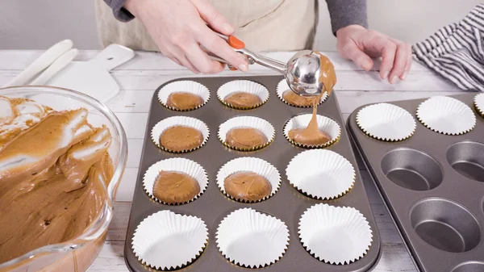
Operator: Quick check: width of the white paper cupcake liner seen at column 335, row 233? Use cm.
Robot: roughly 6.5 cm
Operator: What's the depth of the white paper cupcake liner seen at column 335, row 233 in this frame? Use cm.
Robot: roughly 57.6 cm
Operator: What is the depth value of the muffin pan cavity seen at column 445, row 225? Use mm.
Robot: roughly 606 mm
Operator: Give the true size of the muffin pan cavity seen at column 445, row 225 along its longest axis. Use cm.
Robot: roughly 6.9 cm
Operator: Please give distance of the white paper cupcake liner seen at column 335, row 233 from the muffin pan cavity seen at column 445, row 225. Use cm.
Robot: roughly 11.2 cm
